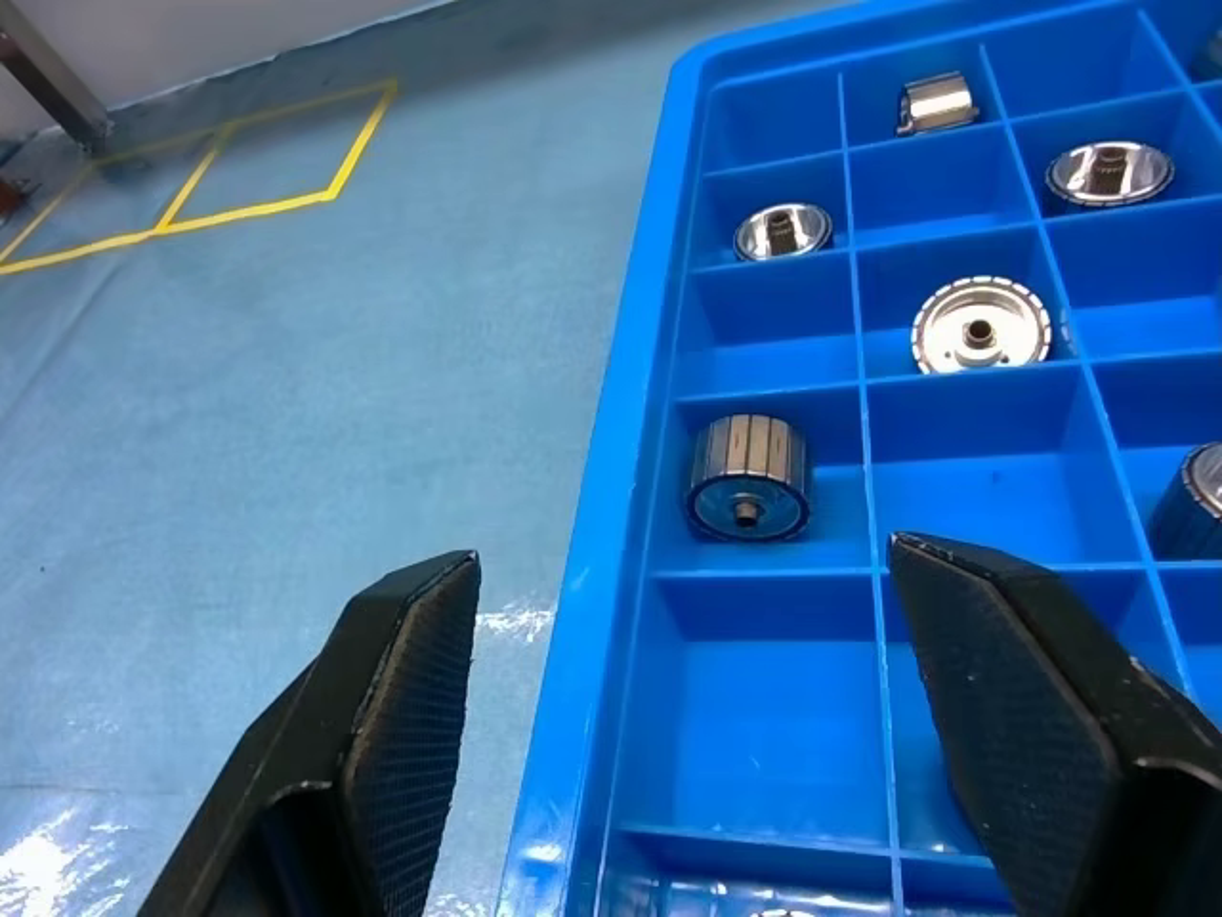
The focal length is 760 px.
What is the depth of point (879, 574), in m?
0.17
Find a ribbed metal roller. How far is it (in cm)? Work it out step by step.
Position in the image: (749, 495)
Endpoints: (748, 415), (748, 539)
Span in pixels = 539 - 415 = 124 px
Actual span: about 3.5 cm
Distance = focal length * actual span / span in pixels = 760 * 3.5 / 124 = 21.5 cm
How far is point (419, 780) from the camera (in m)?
0.08
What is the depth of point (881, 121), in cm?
29.6
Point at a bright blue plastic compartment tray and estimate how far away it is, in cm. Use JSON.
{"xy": [736, 763], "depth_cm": 18.1}
